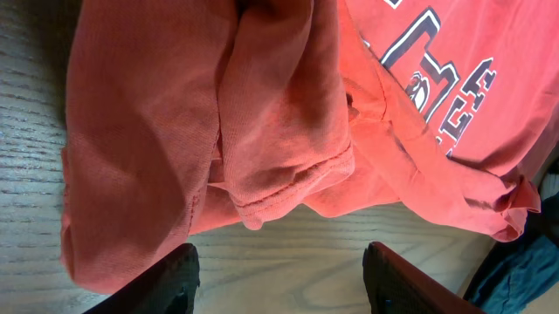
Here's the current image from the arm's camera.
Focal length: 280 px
**Question:** Is the gripper lined up with the coral cloth @ (243, 116) to within 2 cm?
**Answer:** no

**Question:** If we only count the gripper's forward direction, how far is the coral cloth @ (243, 116) from the fingertips in cm? Tell me briefly.
**Answer:** Something like 4.9 cm.

